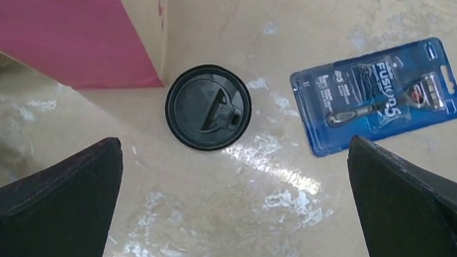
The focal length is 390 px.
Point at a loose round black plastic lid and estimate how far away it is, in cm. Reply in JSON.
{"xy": [208, 108], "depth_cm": 42.9}
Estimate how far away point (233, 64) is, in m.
0.47
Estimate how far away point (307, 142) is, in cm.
45.5
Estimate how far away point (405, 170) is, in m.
0.10
